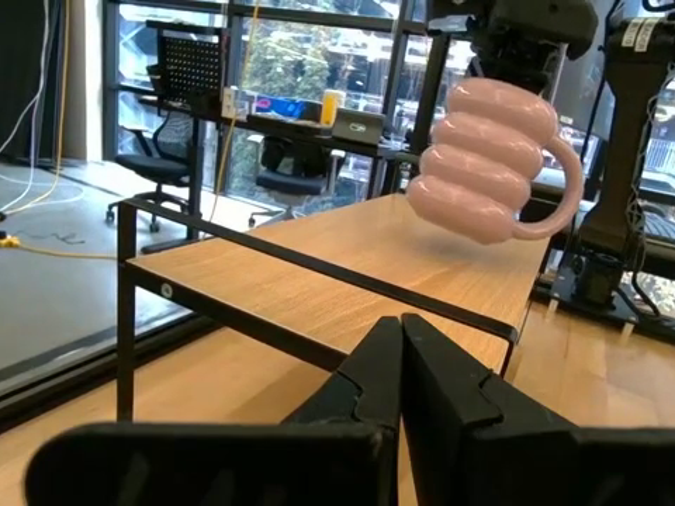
Which is at a greater distance from the camera, the point at [17, 169] or the point at [255, 104]? The point at [17, 169] is further away.
Find the distance between the point at [592, 370] and the camera. Approximately 1.7 feet.
What's the distance from my viewpoint to the point at [16, 131]? Looks like 10.5 feet.
State how much farther from the camera the point at [62, 333] is than the point at [442, 450]. 5.0 feet, approximately.
Camera-to-point at [349, 311] range? Close to 0.7 feet.
Say how far the point at [17, 169] is from the point at [349, 311]. 12.8 feet or so.
How far are the point at [442, 450] and the point at [255, 104] from each other? Around 6.9 feet.
